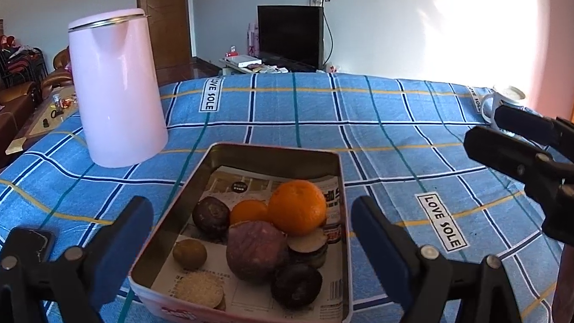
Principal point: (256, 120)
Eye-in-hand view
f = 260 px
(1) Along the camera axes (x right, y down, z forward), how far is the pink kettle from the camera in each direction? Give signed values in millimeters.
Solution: (-175, -98, 279)
